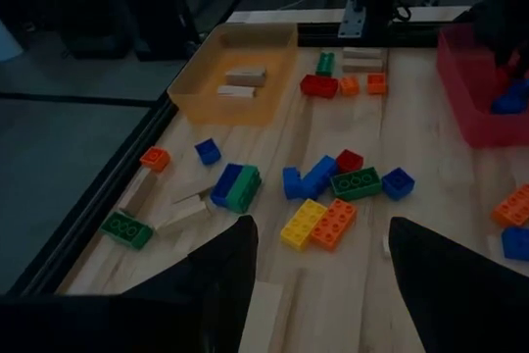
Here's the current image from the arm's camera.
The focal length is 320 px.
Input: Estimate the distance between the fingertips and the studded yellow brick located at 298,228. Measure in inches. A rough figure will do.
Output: 12 in
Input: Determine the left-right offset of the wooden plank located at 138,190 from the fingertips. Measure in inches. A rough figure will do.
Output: 10 in to the left
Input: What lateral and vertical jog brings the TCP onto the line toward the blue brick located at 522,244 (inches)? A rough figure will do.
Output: 9 in to the right / 5 in down
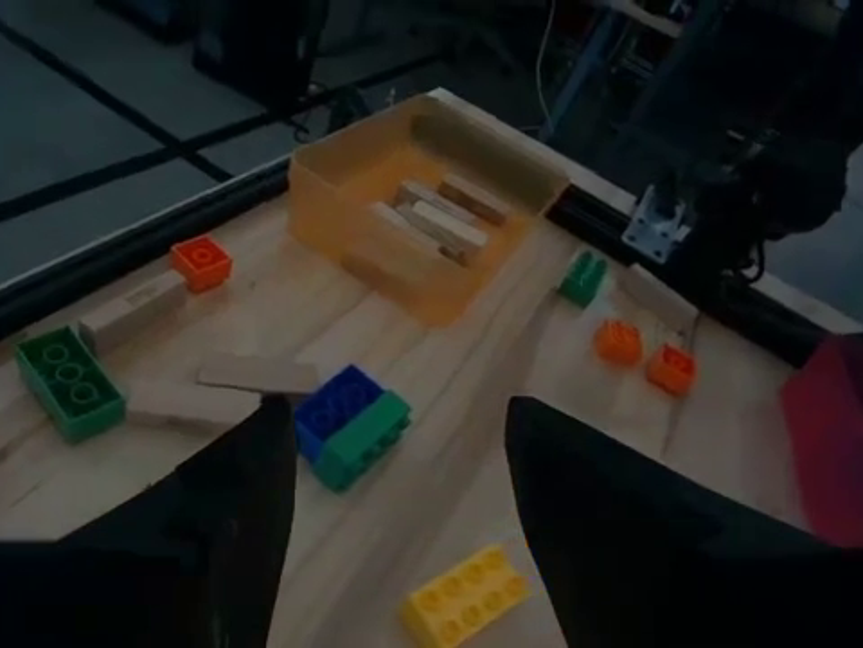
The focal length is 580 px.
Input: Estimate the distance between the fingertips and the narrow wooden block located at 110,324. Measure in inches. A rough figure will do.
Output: 11 in
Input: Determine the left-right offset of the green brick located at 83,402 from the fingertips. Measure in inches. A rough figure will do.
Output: 6 in to the left
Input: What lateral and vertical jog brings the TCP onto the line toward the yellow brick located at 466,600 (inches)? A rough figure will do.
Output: 2 in to the right / 7 in down
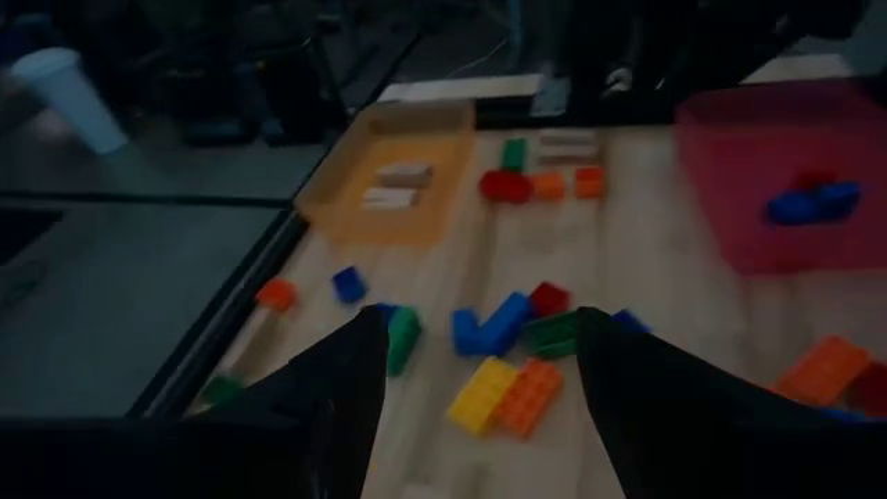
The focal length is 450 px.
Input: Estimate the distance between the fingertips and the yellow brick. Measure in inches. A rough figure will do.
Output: 11 in
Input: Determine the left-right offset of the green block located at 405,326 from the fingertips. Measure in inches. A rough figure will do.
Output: 2 in to the left
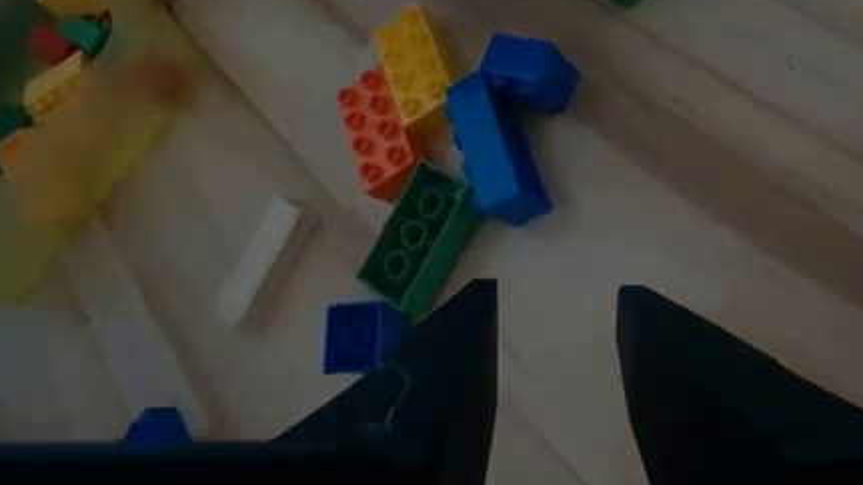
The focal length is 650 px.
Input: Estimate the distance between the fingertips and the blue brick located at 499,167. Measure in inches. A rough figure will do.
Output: 7 in
